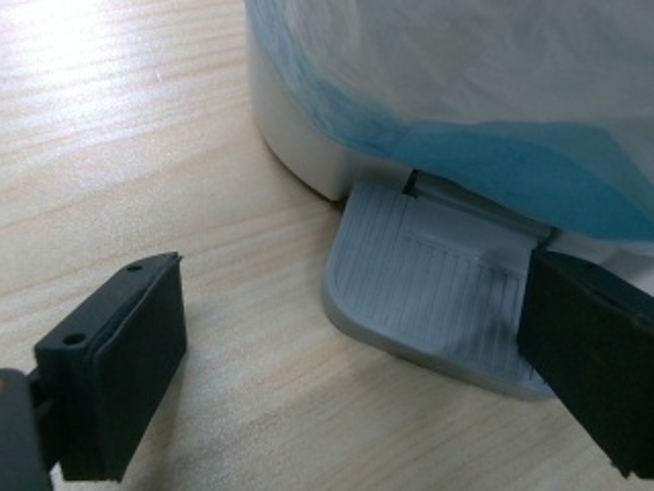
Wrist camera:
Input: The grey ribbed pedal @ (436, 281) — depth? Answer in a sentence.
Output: The photo places the grey ribbed pedal @ (436, 281) at a depth of 99 millimeters.
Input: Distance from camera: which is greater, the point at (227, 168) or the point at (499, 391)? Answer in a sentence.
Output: From the camera's viewpoint, the farther of the point at (227, 168) and the point at (499, 391) is the point at (227, 168).
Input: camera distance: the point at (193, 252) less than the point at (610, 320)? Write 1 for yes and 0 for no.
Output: 0
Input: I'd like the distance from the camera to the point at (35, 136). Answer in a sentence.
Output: The range from the camera to the point at (35, 136) is 128 millimeters.
